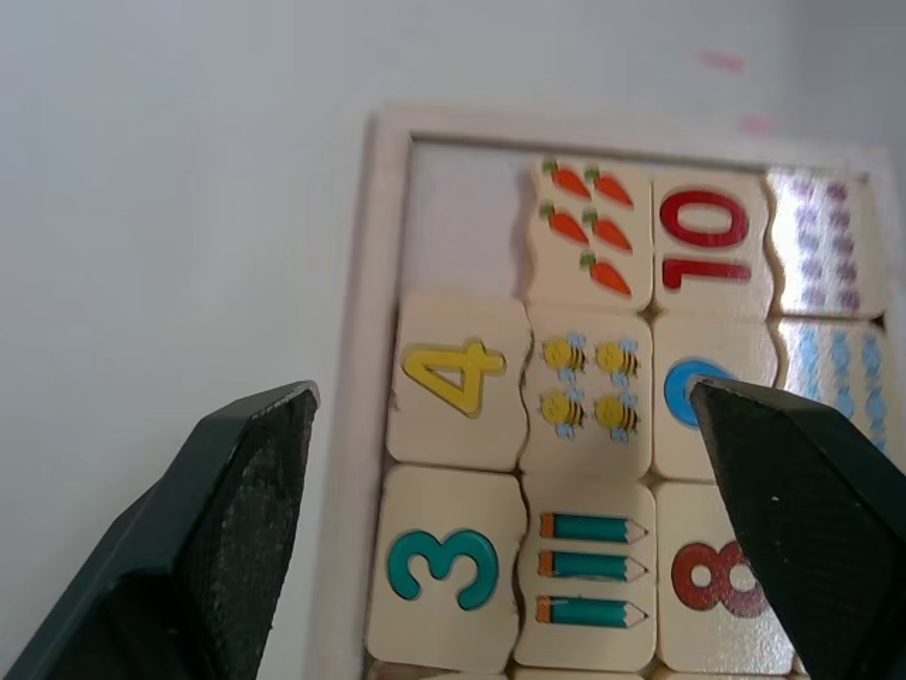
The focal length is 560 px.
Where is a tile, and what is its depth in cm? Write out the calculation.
Pixel: (450, 527)
Endpoints: (374, 562), (512, 576)
Apparent size = √((512 - 374)² + (576 - 562)²) = 139 px
Real size ≈ 2.7 cm
Distance = focal length × real size / apparent size = 560 × 2.7 / 139 = 10.9 cm
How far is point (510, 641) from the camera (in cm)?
10.4
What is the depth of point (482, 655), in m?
0.10
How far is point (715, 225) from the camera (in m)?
0.13
